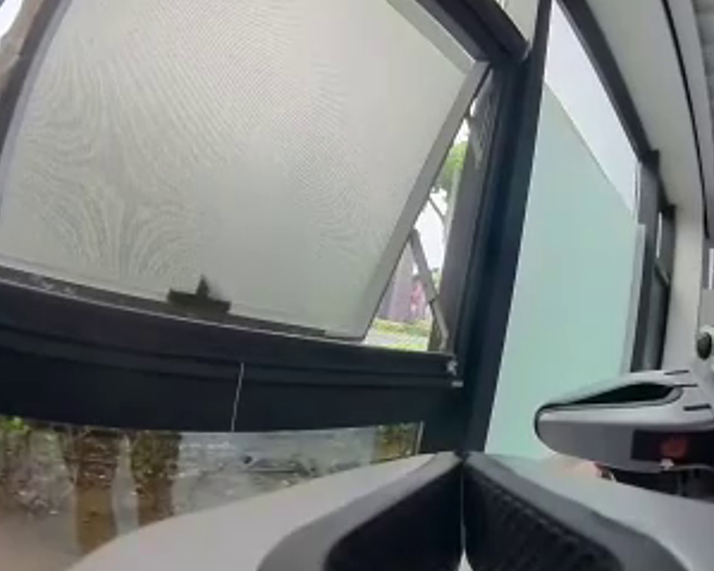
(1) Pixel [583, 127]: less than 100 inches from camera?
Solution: yes
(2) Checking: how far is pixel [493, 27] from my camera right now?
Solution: 25.5 inches
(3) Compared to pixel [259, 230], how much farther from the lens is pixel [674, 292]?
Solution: 54.2 inches
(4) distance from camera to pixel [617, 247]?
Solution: 58.2 inches
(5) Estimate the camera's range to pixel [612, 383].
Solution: 7.8 inches
